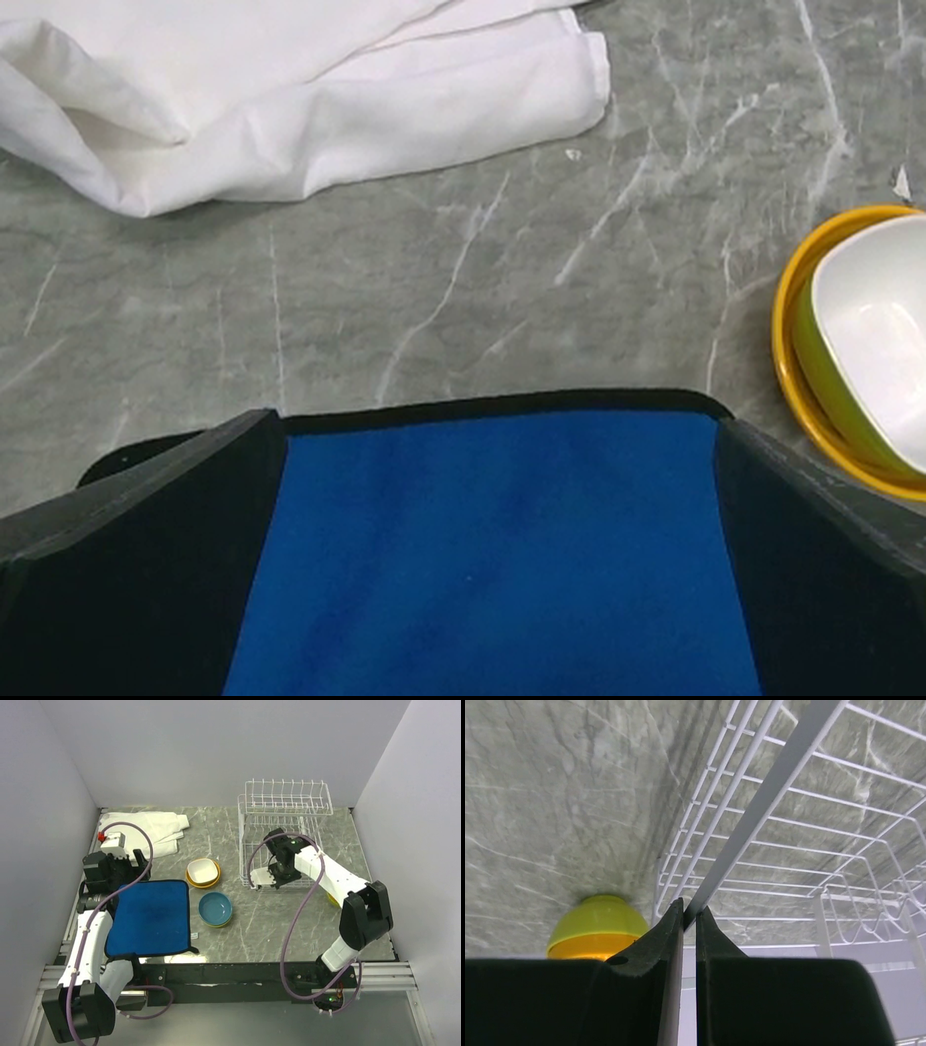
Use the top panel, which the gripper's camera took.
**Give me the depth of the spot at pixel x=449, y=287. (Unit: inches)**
13.5

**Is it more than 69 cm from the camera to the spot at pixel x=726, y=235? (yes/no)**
no

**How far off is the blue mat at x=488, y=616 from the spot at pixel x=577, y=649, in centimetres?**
3.8

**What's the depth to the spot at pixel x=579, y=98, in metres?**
0.350

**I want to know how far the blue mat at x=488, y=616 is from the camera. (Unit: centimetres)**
30.4

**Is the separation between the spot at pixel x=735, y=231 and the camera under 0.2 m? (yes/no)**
no

